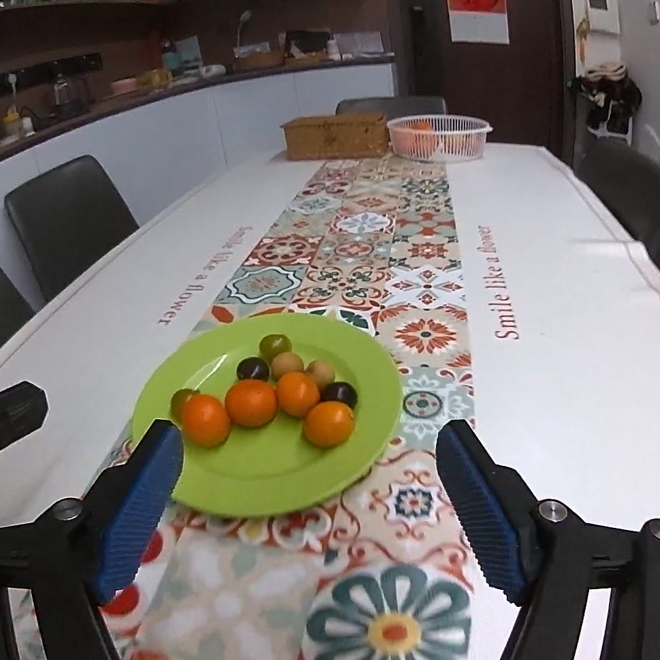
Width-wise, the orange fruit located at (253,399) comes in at 40 mm.
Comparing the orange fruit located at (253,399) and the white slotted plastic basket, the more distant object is the white slotted plastic basket.
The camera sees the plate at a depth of 282 mm.
